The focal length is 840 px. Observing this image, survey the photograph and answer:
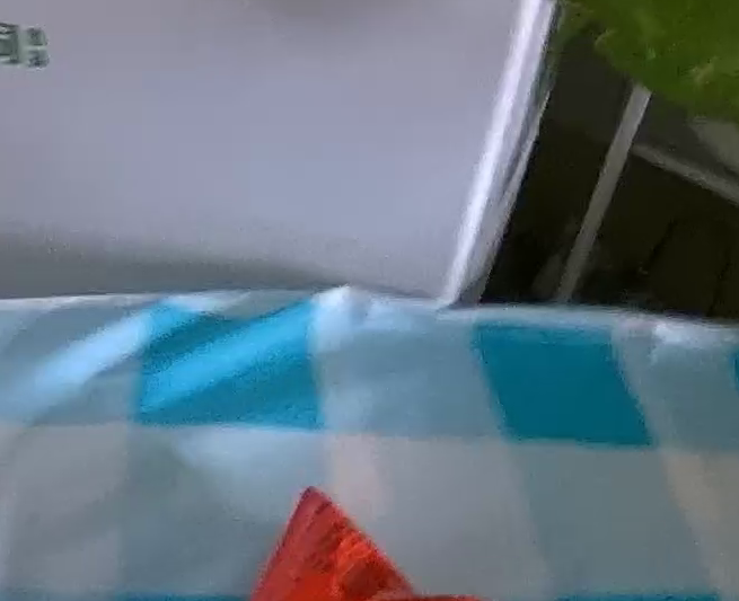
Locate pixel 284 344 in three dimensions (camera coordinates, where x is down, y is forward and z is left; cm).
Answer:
(1.4, 26.3, 2.7)

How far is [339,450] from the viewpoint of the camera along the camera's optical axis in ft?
0.767

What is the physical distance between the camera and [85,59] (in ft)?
0.881

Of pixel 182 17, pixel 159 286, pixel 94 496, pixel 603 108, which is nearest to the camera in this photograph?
pixel 94 496

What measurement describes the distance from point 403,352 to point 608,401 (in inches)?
2.84

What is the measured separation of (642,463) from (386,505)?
91 mm

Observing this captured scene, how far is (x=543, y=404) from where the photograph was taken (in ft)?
0.876

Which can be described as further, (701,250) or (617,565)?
(701,250)

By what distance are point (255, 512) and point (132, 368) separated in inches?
2.50

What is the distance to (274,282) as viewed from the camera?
0.998 feet

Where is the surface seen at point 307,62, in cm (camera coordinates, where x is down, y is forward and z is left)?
(-7.2, 24.7, 1.6)

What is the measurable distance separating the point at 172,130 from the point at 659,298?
1.776ft

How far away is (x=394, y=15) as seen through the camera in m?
0.230

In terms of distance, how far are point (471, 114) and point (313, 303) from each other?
0.082 metres

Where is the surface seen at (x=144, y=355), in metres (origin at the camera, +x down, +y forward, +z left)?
(0.016, 0.248, 0.068)

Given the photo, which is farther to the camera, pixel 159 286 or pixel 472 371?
pixel 159 286

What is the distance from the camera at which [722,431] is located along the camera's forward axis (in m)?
0.279

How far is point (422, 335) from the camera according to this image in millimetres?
279

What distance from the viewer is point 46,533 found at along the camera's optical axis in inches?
7.53

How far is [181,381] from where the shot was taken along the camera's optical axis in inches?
9.56

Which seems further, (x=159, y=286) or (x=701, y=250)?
(x=701, y=250)

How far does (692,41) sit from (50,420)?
191 mm

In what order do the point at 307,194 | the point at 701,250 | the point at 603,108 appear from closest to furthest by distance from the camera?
the point at 307,194
the point at 603,108
the point at 701,250
